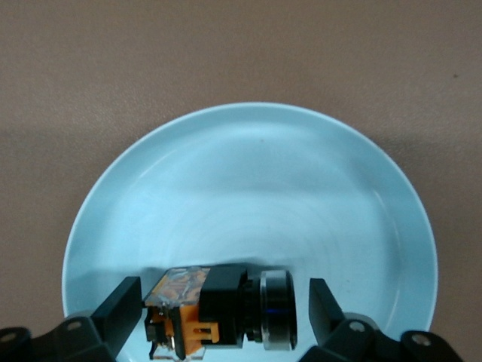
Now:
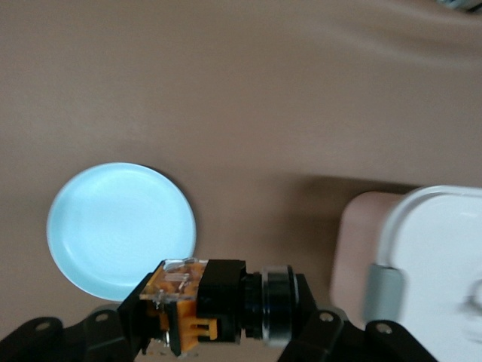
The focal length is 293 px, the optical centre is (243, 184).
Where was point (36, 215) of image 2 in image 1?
[40, 260]
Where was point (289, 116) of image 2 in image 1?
out of view
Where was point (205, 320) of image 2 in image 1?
moved
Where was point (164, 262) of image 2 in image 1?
moved
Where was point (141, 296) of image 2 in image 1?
on the gripper
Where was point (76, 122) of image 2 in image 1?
[114, 13]
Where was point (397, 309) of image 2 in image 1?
out of view
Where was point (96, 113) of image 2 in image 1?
out of view
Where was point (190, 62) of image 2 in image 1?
out of view
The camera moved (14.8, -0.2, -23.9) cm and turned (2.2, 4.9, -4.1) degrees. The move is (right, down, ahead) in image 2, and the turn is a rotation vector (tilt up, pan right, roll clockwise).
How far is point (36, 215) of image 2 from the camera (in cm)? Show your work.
In image 1: (40, 260)
Lens distortion: small
Corrected for the turn = (40, 260) rotated by (-2.2, -4.9, 4.1) degrees = (-8, 261)
Parallax in y = 261 - 215 = 46 px
Pixels from centre = 261 - 184 = 77 px
Depth = (focal length × move down - pixels from centre × move ahead) / parallax = (293 × (-0.2) - 77 × (-23.9)) / 46 = (-58.6 - (-1840.3)) / 46 = 1781.7 / 46 = 38.7 cm
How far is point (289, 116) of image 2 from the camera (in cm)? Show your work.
In image 1: out of view, so can't triangulate
Depth ≈ 41.7 cm
